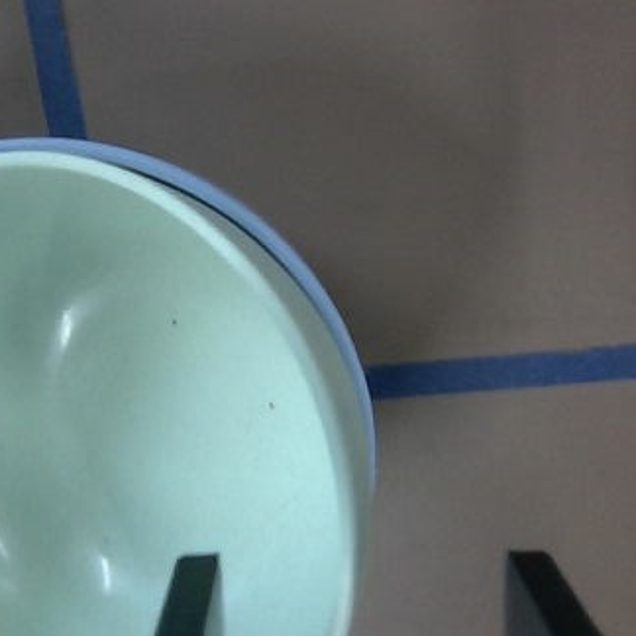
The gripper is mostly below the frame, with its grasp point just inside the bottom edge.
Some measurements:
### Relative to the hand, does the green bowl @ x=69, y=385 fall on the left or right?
Left

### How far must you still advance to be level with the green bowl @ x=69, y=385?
About 7.7 cm

